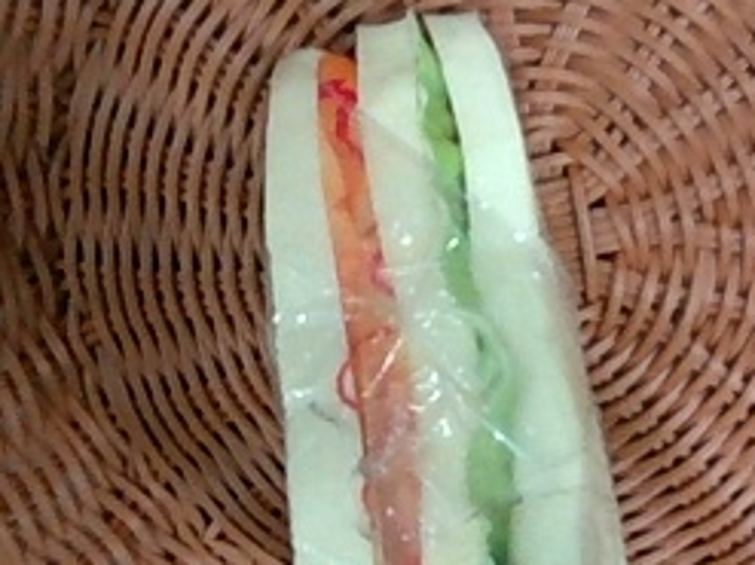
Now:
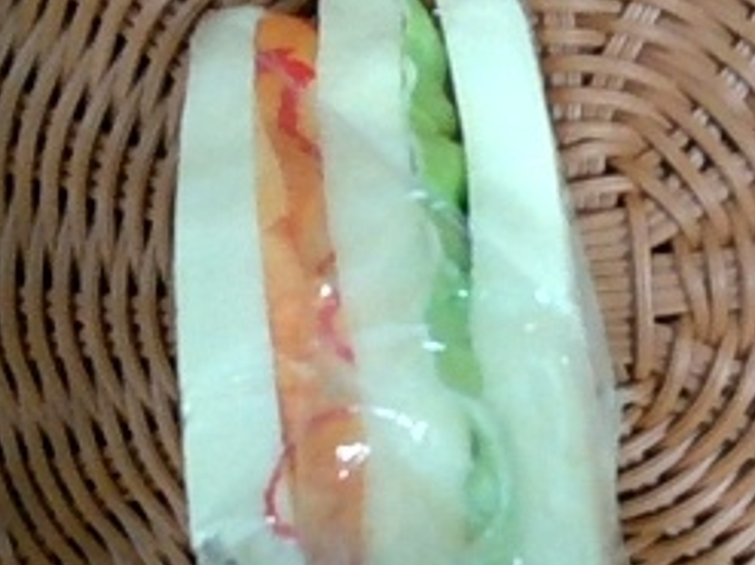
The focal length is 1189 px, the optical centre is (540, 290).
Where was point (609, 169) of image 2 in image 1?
[554, 148]
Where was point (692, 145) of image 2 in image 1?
[612, 126]
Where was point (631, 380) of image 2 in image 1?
[585, 303]
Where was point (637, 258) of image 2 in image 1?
[579, 213]
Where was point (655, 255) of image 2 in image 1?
[592, 209]
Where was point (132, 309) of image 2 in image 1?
[219, 281]
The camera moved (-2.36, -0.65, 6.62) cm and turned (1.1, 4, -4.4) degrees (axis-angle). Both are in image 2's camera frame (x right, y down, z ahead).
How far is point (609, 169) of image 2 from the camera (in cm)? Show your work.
Same point in image 1: (554, 148)
Lens distortion: small
Without the rotation = (554, 148) rotated by (-1.1, -4, 4.4) degrees = (481, 169)
Shift in x = 481 - 609 = -128 px
Pixels from centre = 481 - 540 = -59 px
Depth = (focal length * move right - pixels from centre * move ahead) / shift = (1189 * (-2.36) - (-59) * 6.62) / (-128) = (-2806.04 - (-390.58)) / (-128) = -2415.46 / (-128) = 18.9 cm
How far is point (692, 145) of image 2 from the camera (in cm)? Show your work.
Same point in image 1: (612, 126)
Lens distortion: small
Without the rotation = (612, 126) rotated by (-1.1, -4, 4.4) degrees = (540, 152)
Shift in x = 540 - 692 = -152 px
Pixels from centre = 540 - 540 = 0 px
Depth = (focal length * move right - pixels from centre * move ahead) / shift = (1189 * (-2.36) - 0 * 6.62) / (-152) = (-2806.04 - 0) / (-152) = -2806.04 / (-152) = 18.5 cm
